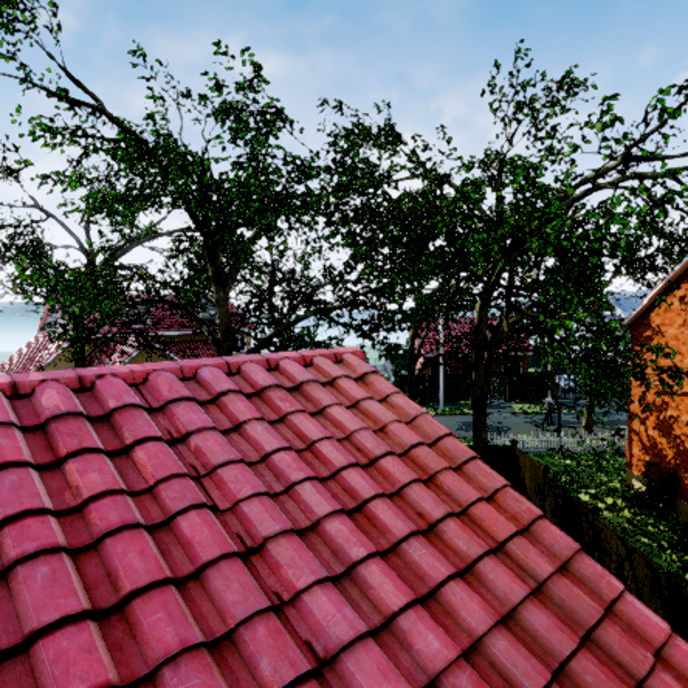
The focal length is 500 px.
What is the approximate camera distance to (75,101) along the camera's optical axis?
13677 mm

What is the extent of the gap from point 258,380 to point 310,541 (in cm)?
224

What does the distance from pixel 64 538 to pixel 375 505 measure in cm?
248

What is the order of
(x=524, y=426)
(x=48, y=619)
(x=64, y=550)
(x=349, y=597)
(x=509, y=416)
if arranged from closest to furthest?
(x=48, y=619), (x=64, y=550), (x=349, y=597), (x=524, y=426), (x=509, y=416)

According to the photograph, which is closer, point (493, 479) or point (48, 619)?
point (48, 619)

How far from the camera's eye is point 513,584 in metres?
4.20

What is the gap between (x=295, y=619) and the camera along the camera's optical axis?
342 cm

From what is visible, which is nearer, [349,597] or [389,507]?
[349,597]

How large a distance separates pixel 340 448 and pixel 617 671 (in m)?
3.06

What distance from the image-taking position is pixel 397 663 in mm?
3353

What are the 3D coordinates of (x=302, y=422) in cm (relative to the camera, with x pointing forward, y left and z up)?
(533, 43, -86)

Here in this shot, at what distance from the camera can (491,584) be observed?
4.21 meters

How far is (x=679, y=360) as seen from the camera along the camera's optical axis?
17.1 m

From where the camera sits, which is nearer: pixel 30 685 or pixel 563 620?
pixel 30 685

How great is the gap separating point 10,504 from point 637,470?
72.5 feet

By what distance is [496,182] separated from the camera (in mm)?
15777

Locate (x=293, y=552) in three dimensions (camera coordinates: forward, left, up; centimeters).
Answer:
(378, 38, -161)

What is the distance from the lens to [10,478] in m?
3.60

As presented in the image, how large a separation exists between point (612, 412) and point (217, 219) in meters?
34.5

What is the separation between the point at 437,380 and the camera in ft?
136

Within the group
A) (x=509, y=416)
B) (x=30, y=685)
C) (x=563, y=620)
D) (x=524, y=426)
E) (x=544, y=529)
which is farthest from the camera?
(x=509, y=416)

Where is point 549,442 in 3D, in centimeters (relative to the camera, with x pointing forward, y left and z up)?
(2601, -1112, -536)

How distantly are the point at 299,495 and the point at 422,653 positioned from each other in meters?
1.60
